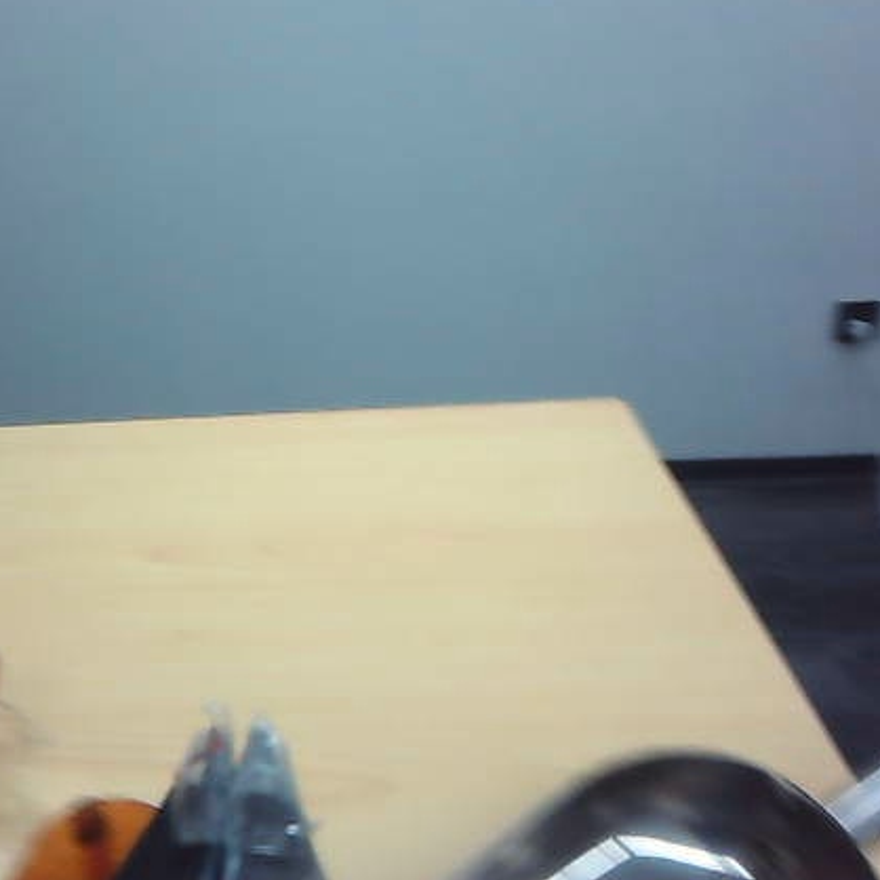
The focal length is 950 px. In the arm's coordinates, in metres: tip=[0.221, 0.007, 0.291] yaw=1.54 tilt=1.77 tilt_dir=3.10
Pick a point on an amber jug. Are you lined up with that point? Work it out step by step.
Amber jug: at (83, 845)
Going straight down, the gripper lands: below the picture
Error right in the picture ≈ -0.096 m
Error up in the picture ≈ 0.186 m
Picture right, in the arm's axes = (cos(yaw), sin(yaw)) = (cos(1.54), sin(1.54)) = (0.031, 1.000)
Picture up, in the arm's axes = (-sin(yaw), cos(yaw)) = (-1.000, 0.031)
Move = error right × picture right + error up × picture up = -0.096 × (0.031, 1.000) + 0.186 × (-1.000, 0.031) = (-0.189, -0.090) m
Goal = tip + move = (0.221, 0.007) + (-0.189, -0.090) = (0.032, -0.083) m
Distance to move = √((-0.189)² + (-0.090)²) = 0.209 m
Lined up (within 0.02 m)? 0.209 ≥ 0.02, so no
